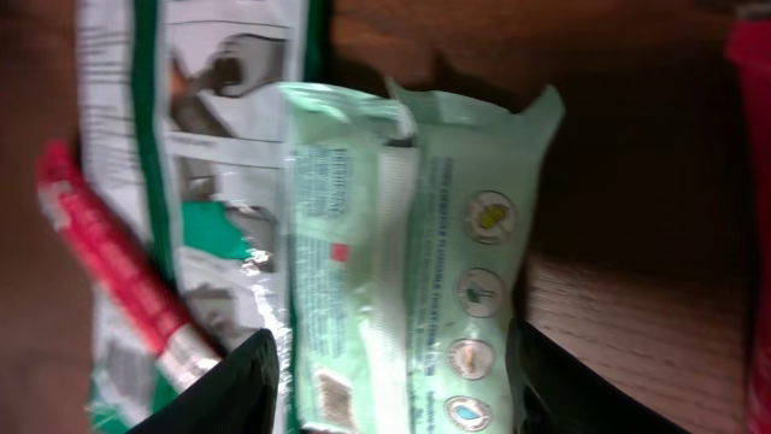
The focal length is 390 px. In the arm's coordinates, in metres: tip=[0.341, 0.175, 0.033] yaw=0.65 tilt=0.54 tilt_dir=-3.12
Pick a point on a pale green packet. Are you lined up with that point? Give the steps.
Pale green packet: pixel (354, 179)
Where the gripper would land: (404, 335)
Offset right in the image ~ -0.016 m
Offset up in the image ~ 0.042 m
Image right, in the arm's axes = (cos(yaw), sin(yaw)) = (cos(0.65), sin(0.65)) = (0.796, 0.605)
Image up, in the arm's axes = (-sin(yaw), cos(yaw)) = (-0.605, 0.796)
Move = offset right * image right + offset up * image up = -0.016 * (0.796, 0.605) + 0.042 * (-0.605, 0.796) = (-0.038, 0.024) m
New position = tip + move = (0.341, 0.175) + (-0.038, 0.024) = (0.303, 0.199) m
Distance to move = sqrt((-0.038)**2 + 0.024**2) = 0.045 m
Lined up (within 0.02 m)? 0.045 >= 0.02, so no
